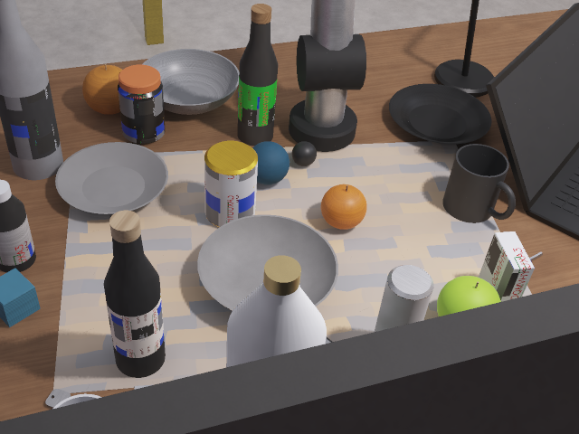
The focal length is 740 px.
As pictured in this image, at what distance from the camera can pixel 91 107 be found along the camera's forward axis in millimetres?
1217

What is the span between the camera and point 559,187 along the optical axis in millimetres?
1170

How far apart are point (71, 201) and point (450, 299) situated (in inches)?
21.47

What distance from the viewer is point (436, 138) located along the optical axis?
1.250 metres

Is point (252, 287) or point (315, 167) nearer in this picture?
point (252, 287)

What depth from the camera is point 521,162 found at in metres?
1.110

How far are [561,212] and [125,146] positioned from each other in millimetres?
679

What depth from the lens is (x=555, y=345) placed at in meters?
0.270

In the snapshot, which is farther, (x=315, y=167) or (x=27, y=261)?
(x=315, y=167)

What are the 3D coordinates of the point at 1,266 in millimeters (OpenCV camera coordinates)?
(-382, 65, 971)

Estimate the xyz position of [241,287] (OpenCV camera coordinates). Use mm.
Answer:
(-65, 94, 982)

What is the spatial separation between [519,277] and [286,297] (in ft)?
1.428

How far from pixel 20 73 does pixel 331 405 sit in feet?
2.858

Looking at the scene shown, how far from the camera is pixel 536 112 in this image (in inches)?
45.13

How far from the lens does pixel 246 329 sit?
0.621 meters

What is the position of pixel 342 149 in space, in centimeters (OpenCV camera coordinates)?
(8.8, -11.1, 122.0)

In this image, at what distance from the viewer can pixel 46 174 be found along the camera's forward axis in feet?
3.657

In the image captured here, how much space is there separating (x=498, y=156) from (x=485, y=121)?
0.194 metres

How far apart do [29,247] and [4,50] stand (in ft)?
0.867

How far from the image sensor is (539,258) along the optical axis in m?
1.069
